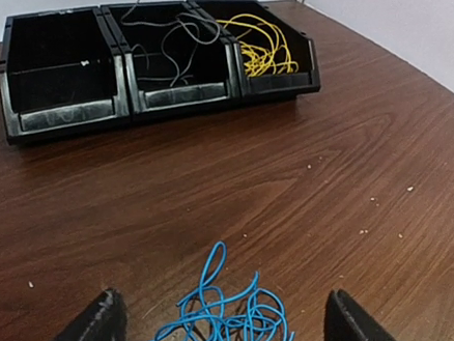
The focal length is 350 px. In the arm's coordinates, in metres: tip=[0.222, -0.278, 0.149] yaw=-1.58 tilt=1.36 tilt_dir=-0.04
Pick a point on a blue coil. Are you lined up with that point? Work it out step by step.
Blue coil: at (240, 338)
Spot straight below the gripper: below the picture
Gap right in the picture: about 0.035 m
Gap up in the picture: about 0.039 m
Picture right, in the arm's axes = (cos(yaw), sin(yaw)) = (cos(-1.58), sin(-1.58)) = (-0.009, -1.000)
Picture up, in the arm's axes = (-sin(yaw), cos(yaw)) = (1.000, -0.009)
Move = gap right * picture right + gap up * picture up = 0.035 * (-0.009, -1.000) + 0.039 * (1.000, -0.009) = (0.039, -0.035) m
Goal = tip + move = (0.222, -0.278) + (0.039, -0.035) = (0.261, -0.313) m
Distance to move = sqrt(0.039^2 + (-0.035)^2) = 0.052 m
Lined up (within 0.02 m)? 0.052 >= 0.02, so no
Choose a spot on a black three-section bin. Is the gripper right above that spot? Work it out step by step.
Black three-section bin: at (116, 65)
Spot straight below the gripper: below the picture
Gap right in the picture: about -0.096 m
Gap up in the picture: about 0.247 m
Picture right, in the arm's axes = (cos(yaw), sin(yaw)) = (cos(-1.58), sin(-1.58)) = (-0.009, -1.000)
Picture up, in the arm's axes = (-sin(yaw), cos(yaw)) = (1.000, -0.009)
Move = gap right * picture right + gap up * picture up = -0.096 * (-0.009, -1.000) + 0.247 * (1.000, -0.009) = (0.248, 0.094) m
Goal = tip + move = (0.222, -0.278) + (0.248, 0.094) = (0.470, -0.184) m
Distance to move = sqrt(0.248^2 + 0.094^2) = 0.265 m
Lined up (within 0.02 m)? 0.265 >= 0.02, so no
